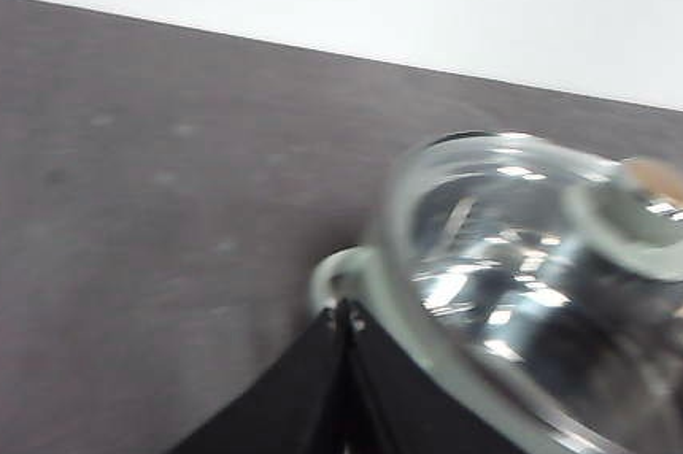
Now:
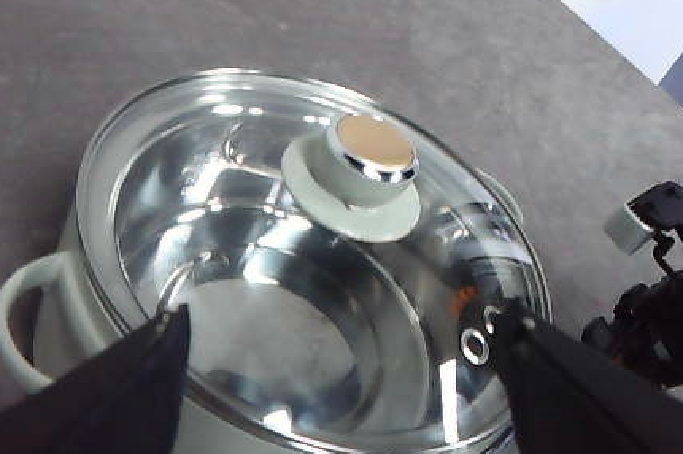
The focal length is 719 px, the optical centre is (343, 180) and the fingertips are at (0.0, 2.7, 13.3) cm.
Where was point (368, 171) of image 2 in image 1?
[656, 210]
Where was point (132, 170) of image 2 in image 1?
[426, 199]
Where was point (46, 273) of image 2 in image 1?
[354, 262]
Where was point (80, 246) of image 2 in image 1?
[383, 244]
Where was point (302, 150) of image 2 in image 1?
[588, 192]
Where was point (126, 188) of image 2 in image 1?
[420, 211]
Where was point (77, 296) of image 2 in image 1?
[379, 283]
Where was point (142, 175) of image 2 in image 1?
[432, 209]
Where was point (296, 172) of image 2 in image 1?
[584, 206]
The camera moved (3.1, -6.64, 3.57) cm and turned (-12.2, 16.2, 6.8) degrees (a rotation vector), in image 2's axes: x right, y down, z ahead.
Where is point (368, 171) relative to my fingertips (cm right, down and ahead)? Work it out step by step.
Same point in image 1: (656, 210)
Lens distortion: small
Corrected for the turn = (656, 210) rotated by (12.2, -16.2, -6.8) degrees = (431, 35)
Disparity in y = 35 − 171 = -136 px
Pixels from centre = 35 − 180 = -145 px
Depth = (focal length × move down − pixels from centre × move ahead) ÷ disparity = (719 × (-6.64) − (-145) × 3.57) ÷ (-136) = (-4774.16 − (-517.65)) ÷ (-136) = -4256.51 ÷ (-136) = 31.3 cm
Right of the camera = (x − centre x) × depth ÷ focal length = (368 − 343) × 31.3 ÷ 719 = 1.1 cm
Down from the camera = (y − centre y) × depth ÷ focal length = (171 − 180) × 31.3 ÷ 719 = -0.4 cm
Offset = (right, down, depth) − fingertips = (1.1, -0.4, 31.3) − (0.0, 2.7, 13.3) = (1.1, -3.1, 18.0) cm
Would closing now pinch that exact spot? no
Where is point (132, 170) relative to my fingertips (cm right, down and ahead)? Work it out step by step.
Same point in image 1: (426, 199)
Lens distortion: small
Corrected for the turn = (426, 199) rotated by (12.2, -16.2, -6.8) degrees = (213, 45)
Disparity in y = 45 − 170 = -125 px
Pixels from centre = 45 − 180 = -135 px
Depth = (focal length × move down − pixels from centre × move ahead) ÷ disparity = (719 × (-6.64) − (-135) × 3.57) ÷ (-125) = (-4774.16 − (-481.95)) ÷ (-125) = -4292.21 ÷ (-125) = 34.3 cm
Right of the camera = (x − centre x) × depth ÷ focal length = (132 − 343) × 34.3 ÷ 719 = -10.1 cm
Down from the camera = (y − centre y) × depth ÷ focal length = (170 − 180) × 34.3 ÷ 719 = -0.5 cm
Offset = (right, down, depth) − fingertips = (-10.1, -0.5, 34.3) − (0.0, 2.7, 13.3) = (-10.1, -3.2, 21.0) cm
Would closing now pinch that exact spot? no
